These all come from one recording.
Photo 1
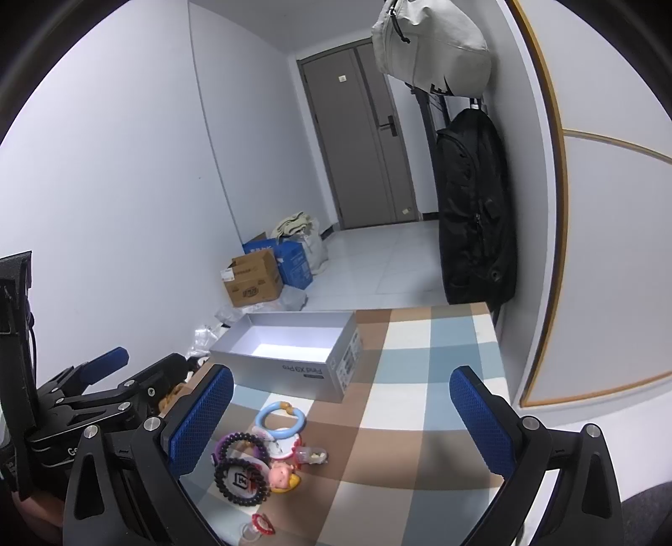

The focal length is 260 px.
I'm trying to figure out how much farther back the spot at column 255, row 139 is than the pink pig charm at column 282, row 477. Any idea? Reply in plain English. The spot at column 255, row 139 is more remote from the camera than the pink pig charm at column 282, row 477 by 135.5 centimeters.
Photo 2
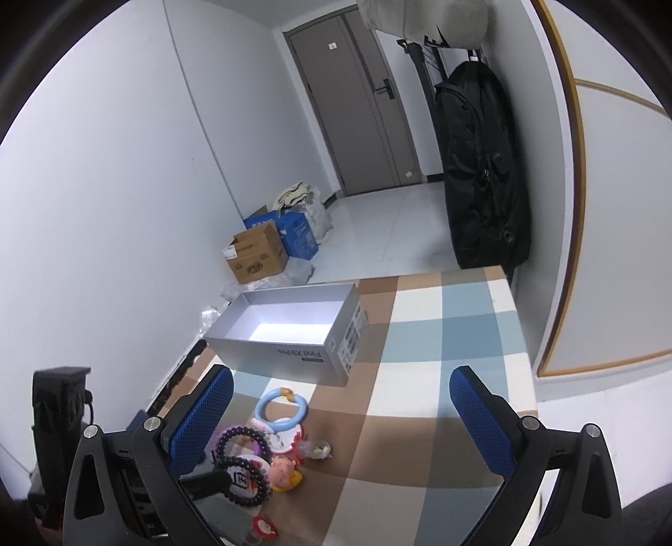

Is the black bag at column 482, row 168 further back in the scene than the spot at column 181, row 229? no
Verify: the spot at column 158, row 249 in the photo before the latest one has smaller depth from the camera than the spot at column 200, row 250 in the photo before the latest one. yes
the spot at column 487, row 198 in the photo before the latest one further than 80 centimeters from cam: no
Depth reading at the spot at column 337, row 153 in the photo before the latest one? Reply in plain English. The depth at the spot at column 337, row 153 in the photo before the latest one is 233.1 centimeters.
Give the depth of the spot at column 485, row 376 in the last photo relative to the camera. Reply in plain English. Relative to the camera, the spot at column 485, row 376 in the last photo sits at a depth of 20.0 centimeters.
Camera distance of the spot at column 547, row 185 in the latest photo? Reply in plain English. From where the picture was taken, the spot at column 547, row 185 in the latest photo is about 27.4 centimeters away.
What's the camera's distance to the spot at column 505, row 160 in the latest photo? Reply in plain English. The distance between the lens and the spot at column 505, row 160 in the latest photo is 33.2 centimeters.
